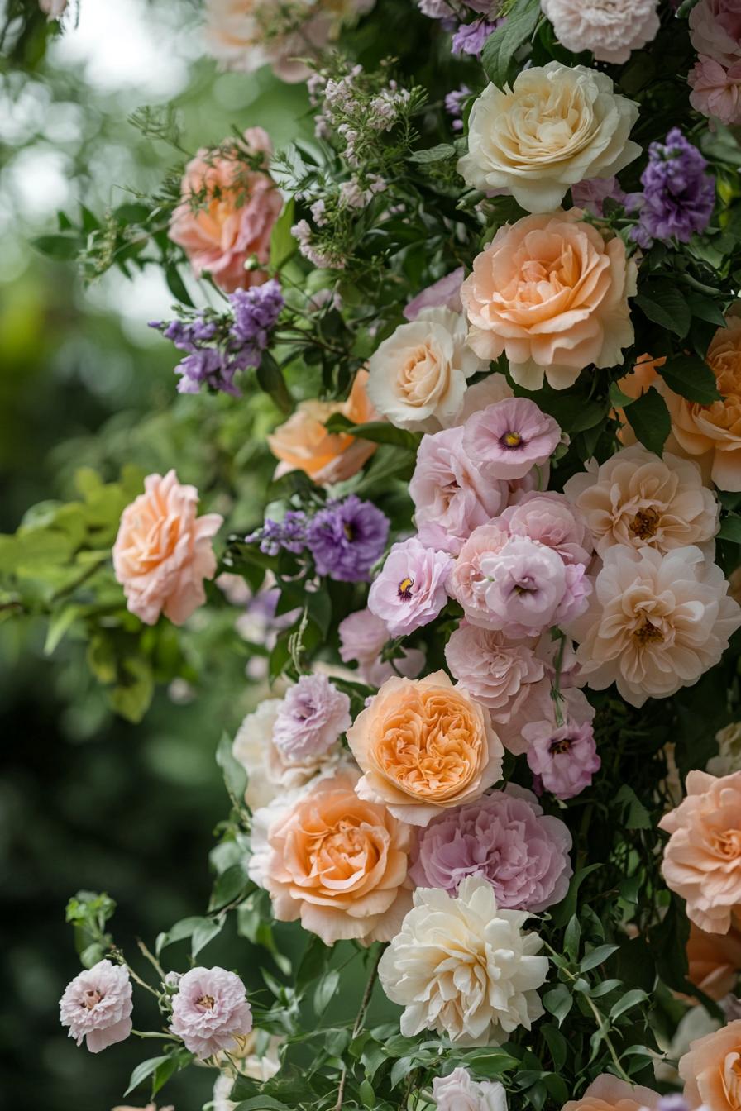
What's the straight distance from the orange rose bloom at (x=340, y=863) over to the surface at (x=462, y=696) in inches? Roughly is fine. Format: JSON -> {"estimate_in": 5}
Estimate the camera's range to the white rose at (x=547, y=135). Give it in inches. Roughly is fine. Format: JSON -> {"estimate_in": 31}
Need depth of the orange rose bloom at (x=340, y=863) from the camera. Give it in inches. Roughly is fine. Format: JSON -> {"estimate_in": 33}
The surface at (x=416, y=692) — depth in inches? Roughly is fine. Format: JSON -> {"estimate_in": 32}
Depth estimate for the pale pink carnation at (x=498, y=850), please. Give it in inches. Roughly is fine. Format: JSON -> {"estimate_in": 32}
Checking: how far is the white rose at (x=547, y=135) from the pale pink carnation at (x=498, y=850) in inches? Roughly is fine. Format: JSON -> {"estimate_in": 14}
In this image, is the surface at (x=462, y=696) over 10 in away from the camera? Format: JSON -> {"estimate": true}
